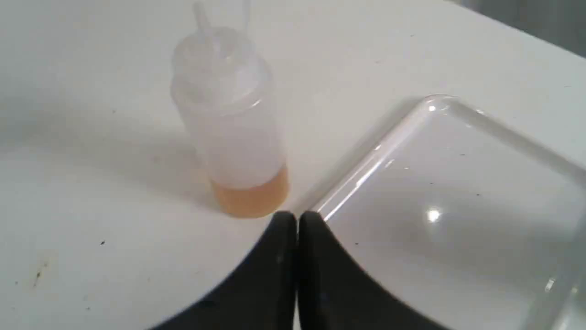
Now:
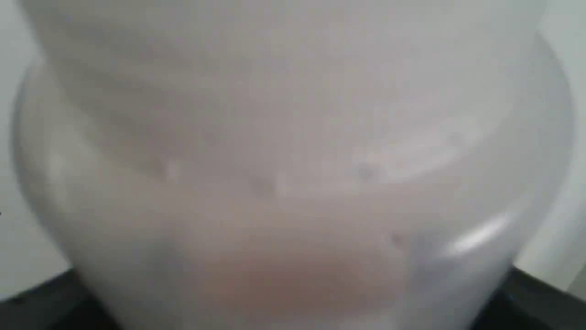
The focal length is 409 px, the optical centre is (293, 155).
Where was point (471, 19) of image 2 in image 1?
[348, 27]
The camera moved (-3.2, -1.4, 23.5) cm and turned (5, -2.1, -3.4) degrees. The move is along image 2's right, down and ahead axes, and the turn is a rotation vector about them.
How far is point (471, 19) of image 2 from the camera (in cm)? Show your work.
Same point in image 1: (348, 27)
Lens distortion: small
With the camera's turn undone = (348, 27) rotated by (-5, 2.1, 3.4) degrees = (368, 68)
Disparity in x = 368 − 471 = -103 px
Pixels from centre = 368 − 293 = 75 px
Depth = (focal length × move right − pixels from centre × move ahead) ÷ disparity = (409 × (-3.2) − 75 × 23.5) ÷ (-103) = (-1308.8 − 1762.5) ÷ (-103) = -3071.3 ÷ (-103) = 29.8 cm
